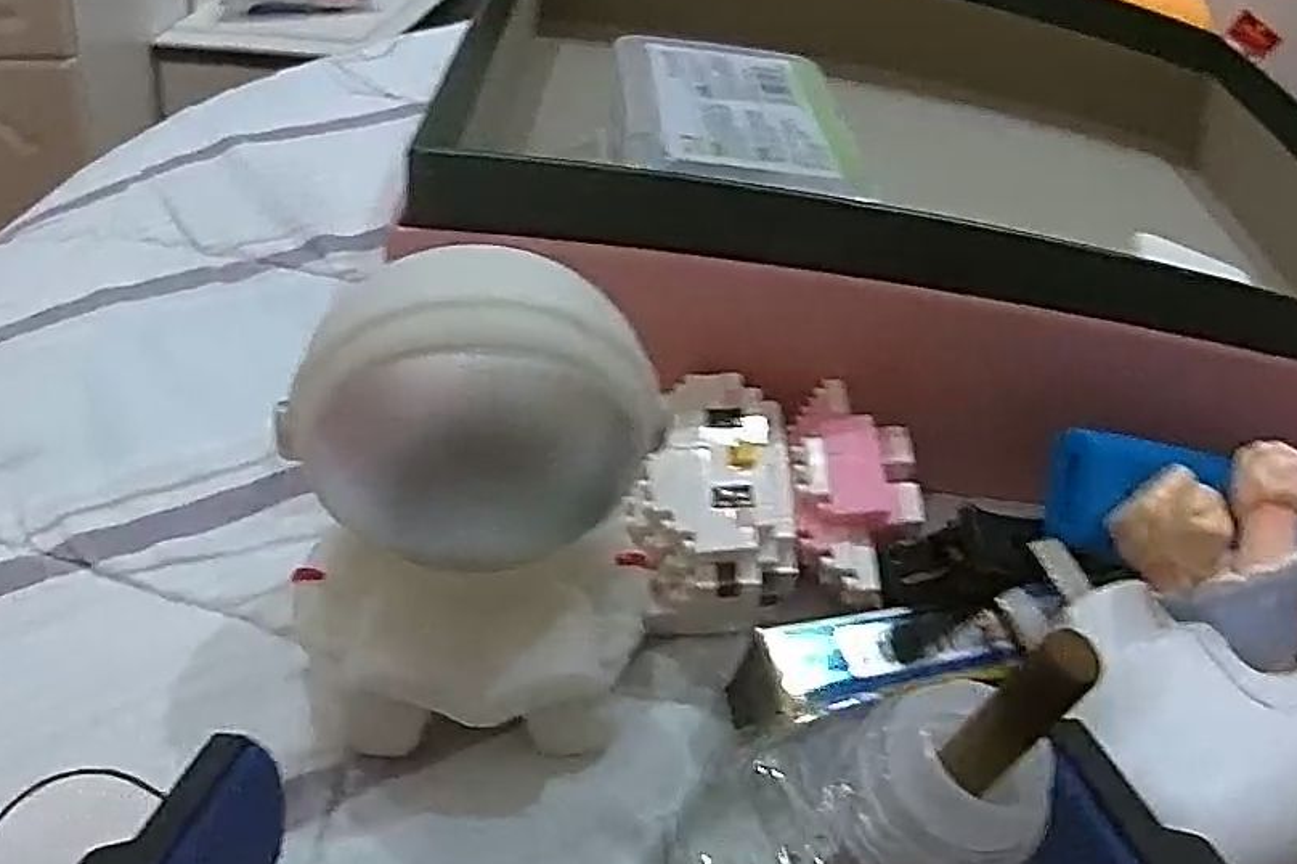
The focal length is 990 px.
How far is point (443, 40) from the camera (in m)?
0.33
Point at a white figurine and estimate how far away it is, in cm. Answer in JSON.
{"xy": [477, 416], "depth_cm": 11.7}
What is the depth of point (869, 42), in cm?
34.5
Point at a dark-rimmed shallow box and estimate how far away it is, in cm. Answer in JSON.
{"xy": [1029, 119], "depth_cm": 34.8}
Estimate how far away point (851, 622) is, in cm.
14.6
